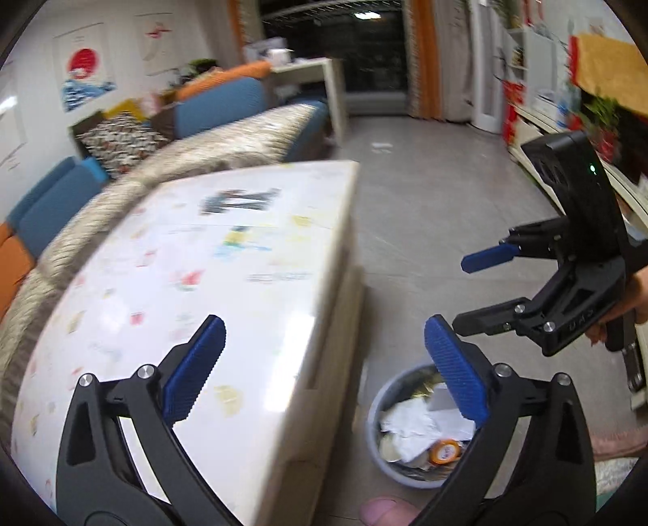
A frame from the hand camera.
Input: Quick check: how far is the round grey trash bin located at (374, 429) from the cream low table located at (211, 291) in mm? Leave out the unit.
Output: 338
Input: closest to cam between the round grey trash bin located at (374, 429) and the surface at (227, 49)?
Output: round grey trash bin located at (374, 429)
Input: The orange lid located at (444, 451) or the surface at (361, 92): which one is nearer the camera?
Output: orange lid located at (444, 451)
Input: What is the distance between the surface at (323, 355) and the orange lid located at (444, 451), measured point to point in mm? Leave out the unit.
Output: 322
